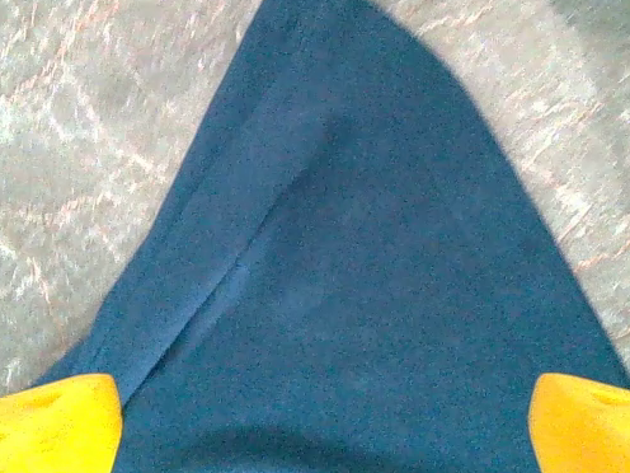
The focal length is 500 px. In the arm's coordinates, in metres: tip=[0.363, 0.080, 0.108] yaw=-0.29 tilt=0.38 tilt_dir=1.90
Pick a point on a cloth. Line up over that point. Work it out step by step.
Cloth: at (356, 266)
Going straight down, the gripper lands at: (379, 272)
Gap right in the image ≈ -0.008 m
Gap up in the image ≈ 0.002 m
Image right, in the arm's axes = (cos(yaw), sin(yaw)) = (cos(-0.29), sin(-0.29)) = (0.958, -0.286)
Image up, in the arm's axes = (-sin(yaw), cos(yaw)) = (0.286, 0.958)
Move = gap right × image right + gap up × image up = -0.008 × (0.958, -0.286) + 0.002 × (0.286, 0.958) = (-0.007, 0.004) m
Target = tip + move = (0.363, 0.080) + (-0.007, 0.004) = (0.356, 0.084) m
Distance to move = √((-0.007)² + 0.004²) = 0.008 m
Lined up to begin with (within 0.02 m)? 0.008 < 0.02, so yes
